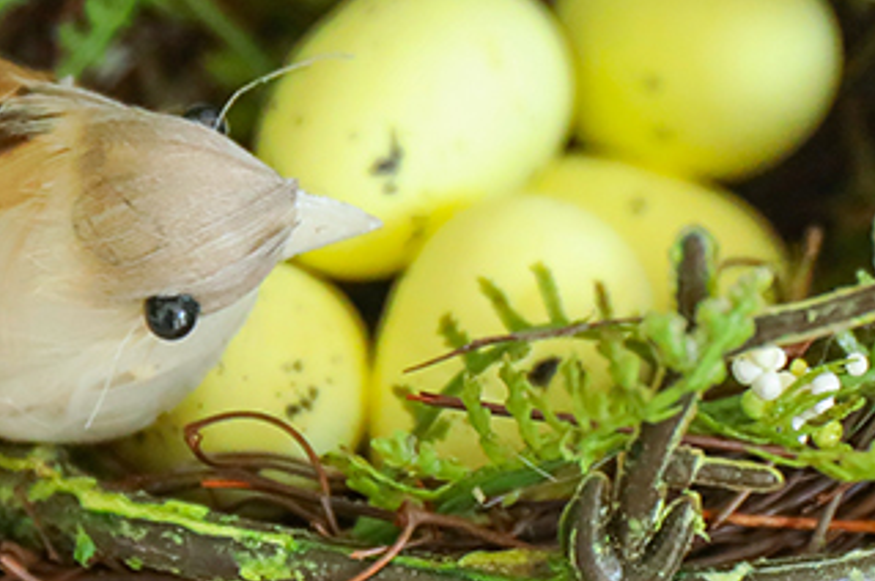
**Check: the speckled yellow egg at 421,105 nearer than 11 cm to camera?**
No

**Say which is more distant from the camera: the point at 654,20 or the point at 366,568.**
The point at 654,20

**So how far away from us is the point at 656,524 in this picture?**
21.6 cm

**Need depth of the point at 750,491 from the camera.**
22.6 cm

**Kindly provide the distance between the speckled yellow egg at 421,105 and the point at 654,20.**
2.5 cm

